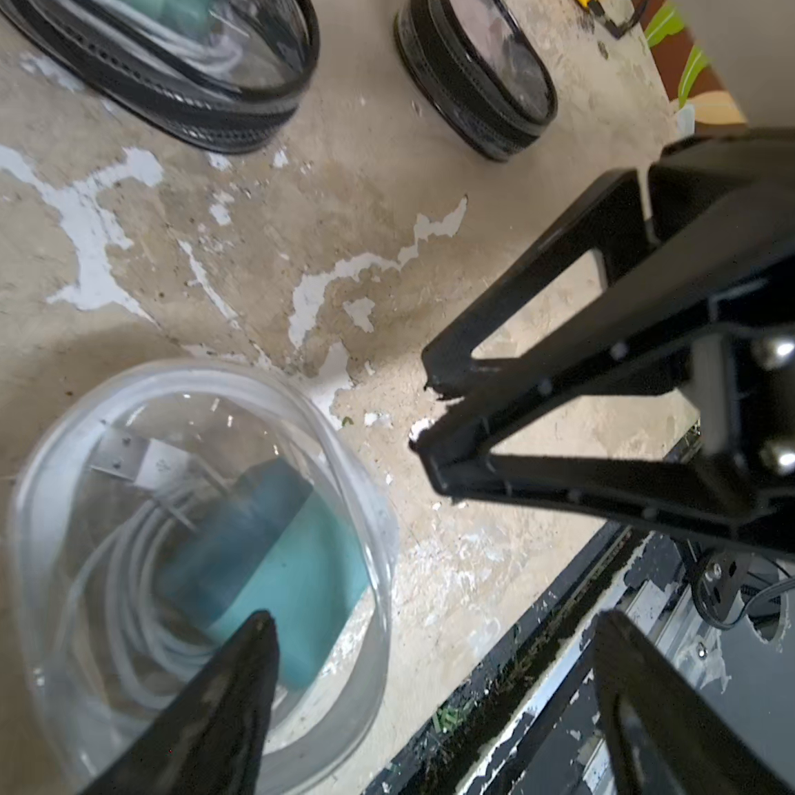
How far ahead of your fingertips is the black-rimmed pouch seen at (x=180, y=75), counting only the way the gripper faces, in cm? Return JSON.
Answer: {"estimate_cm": 11}
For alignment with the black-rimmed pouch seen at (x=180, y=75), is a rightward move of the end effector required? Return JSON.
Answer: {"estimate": false}
